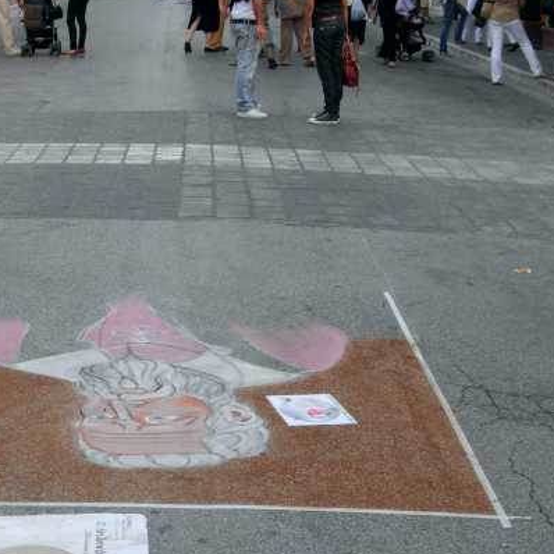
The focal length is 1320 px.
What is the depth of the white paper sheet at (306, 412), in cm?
488.3
